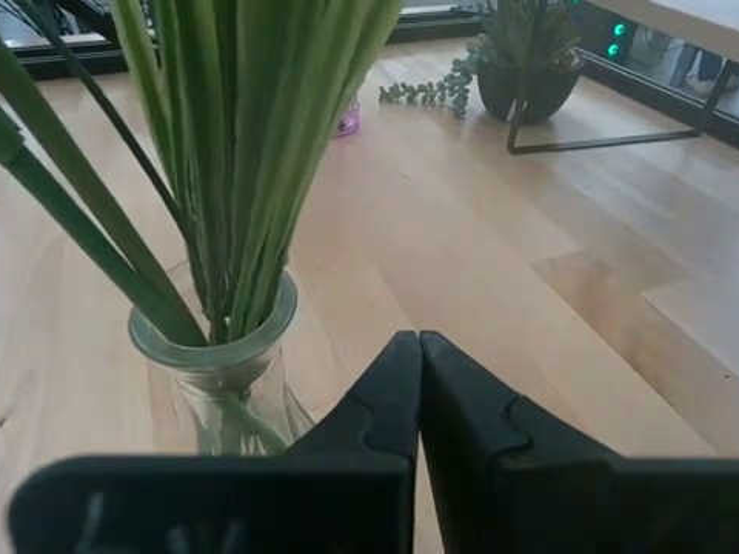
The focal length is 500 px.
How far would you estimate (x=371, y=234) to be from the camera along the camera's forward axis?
1.137 feet

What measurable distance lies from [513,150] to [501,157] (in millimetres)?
22

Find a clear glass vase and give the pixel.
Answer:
[228, 362]

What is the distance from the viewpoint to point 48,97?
0.53 m

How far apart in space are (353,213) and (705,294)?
0.768 ft

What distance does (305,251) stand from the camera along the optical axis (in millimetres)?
331

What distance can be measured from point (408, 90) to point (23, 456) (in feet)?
1.52

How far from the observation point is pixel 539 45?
0.42 meters

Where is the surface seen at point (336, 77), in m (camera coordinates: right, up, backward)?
(-0.005, 0.031, -0.077)

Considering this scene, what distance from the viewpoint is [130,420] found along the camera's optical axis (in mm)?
230

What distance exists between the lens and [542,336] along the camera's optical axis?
0.902 ft

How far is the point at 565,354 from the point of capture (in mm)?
264

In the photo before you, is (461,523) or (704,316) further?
(704,316)

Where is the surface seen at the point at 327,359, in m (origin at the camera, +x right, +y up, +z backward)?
(-0.022, -0.043, -0.260)

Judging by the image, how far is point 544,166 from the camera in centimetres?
42.5

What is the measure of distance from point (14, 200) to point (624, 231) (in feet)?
1.47

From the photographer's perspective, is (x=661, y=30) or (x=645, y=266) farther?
(x=645, y=266)
